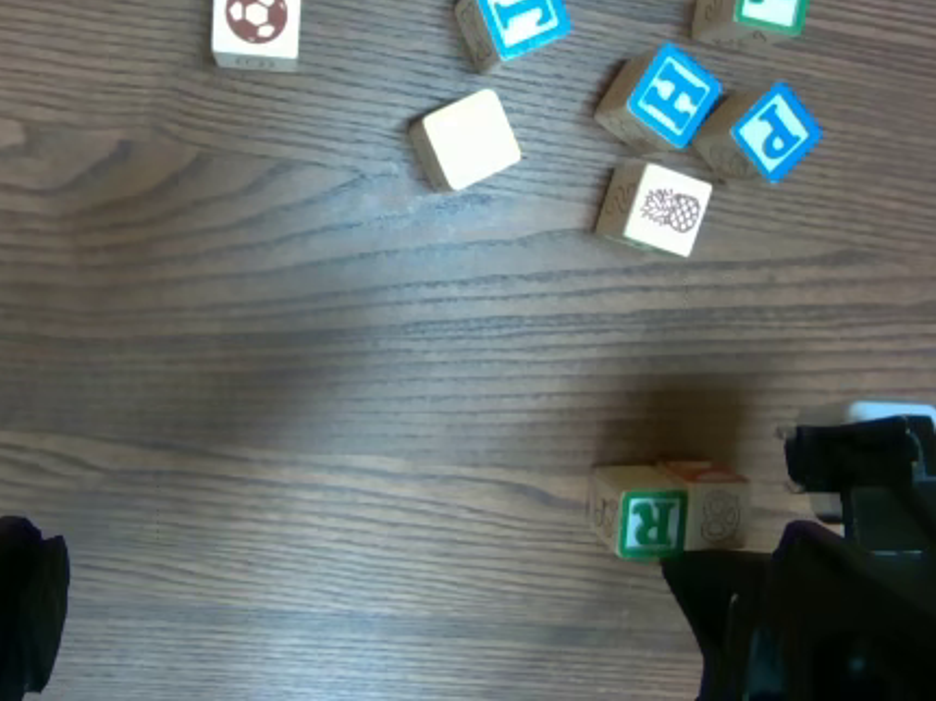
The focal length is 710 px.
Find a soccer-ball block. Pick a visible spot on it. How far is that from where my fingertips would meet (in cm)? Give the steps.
Where the fingertips would meet: pixel (382, 562), depth ≈ 9.5 cm
Soccer-ball block: pixel (260, 16), depth ≈ 24.9 cm
Forward = object depth - fingertip depth = 24.9 - 9.5 = 15.4 cm
Right of the fingertips ≈ -4.5 cm
Down from the fingertips ≈ -13.8 cm
Distance = sqrt(forward^2 + right^2 + down^2) = sqrt(15.4^2 + (-4.5)^2 + (-13.8)^2) = 21.2 cm
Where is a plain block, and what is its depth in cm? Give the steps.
Position in the image: (469, 142)
Edge pixels: (444, 104), (482, 180)
Size in the image = sqrt((482 - 444)^2 + (180 - 104)^2) = 85 px
Physical size ≈ 3.1 cm
Distance from the camera = focal length * physical size / size in the image = 710 * 3.1 / 85 = 25.9 cm
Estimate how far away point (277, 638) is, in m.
0.313
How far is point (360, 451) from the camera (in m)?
0.307
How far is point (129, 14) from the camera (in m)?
0.271
